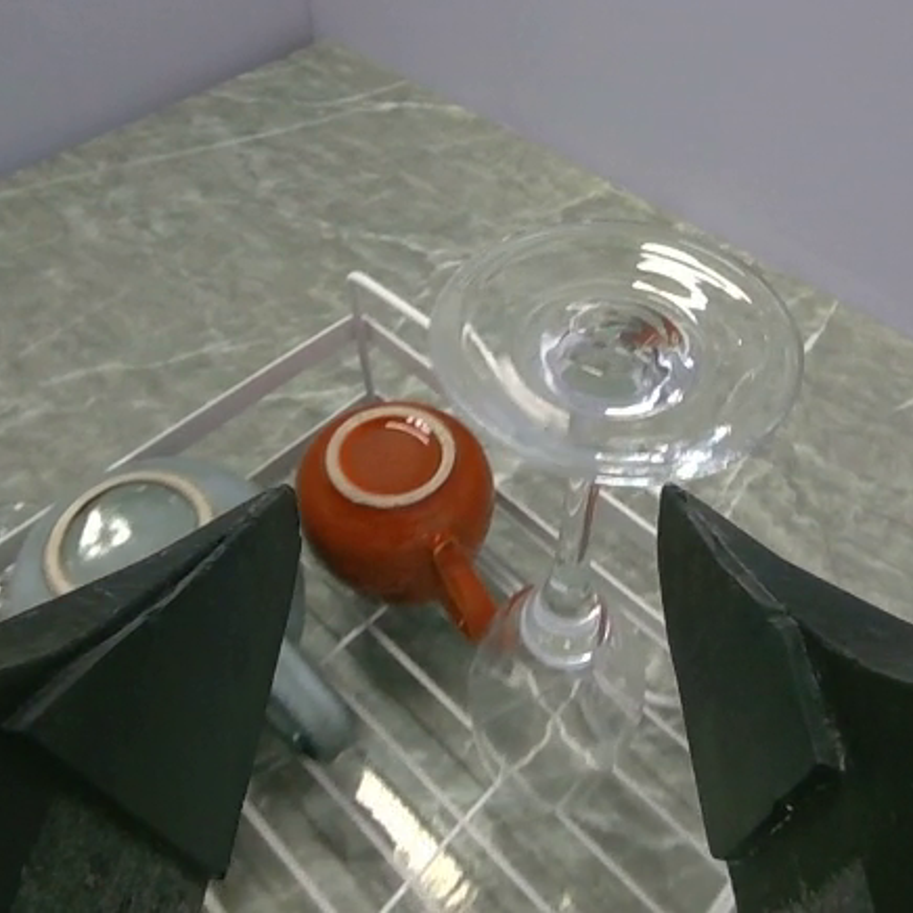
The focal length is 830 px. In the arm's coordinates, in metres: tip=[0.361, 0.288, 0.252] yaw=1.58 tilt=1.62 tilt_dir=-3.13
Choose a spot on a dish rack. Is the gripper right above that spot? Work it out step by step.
Dish rack: pixel (398, 828)
Going straight down, the gripper lands at: (488, 857)
Error right in the picture ≈ -0.037 m
Error up in the picture ≈ 0.011 m
Picture right, in the arm's axes = (cos(yaw), sin(yaw)) = (cos(1.58), sin(1.58)) = (-0.009, 1.000)
Picture up, in the arm's axes = (-sin(yaw), cos(yaw)) = (-1.000, -0.009)
Move = error right × picture right + error up × picture up = -0.037 × (-0.009, 1.000) + 0.011 × (-1.000, -0.009) = (-0.011, -0.037) m
Goal = tip + move = (0.361, 0.288) + (-0.011, -0.037) = (0.350, 0.251) m
Distance to move = √((-0.011)² + (-0.037)²) = 0.039 m
Lined up (within 0.02 m)? 0.039 ≥ 0.02, so no
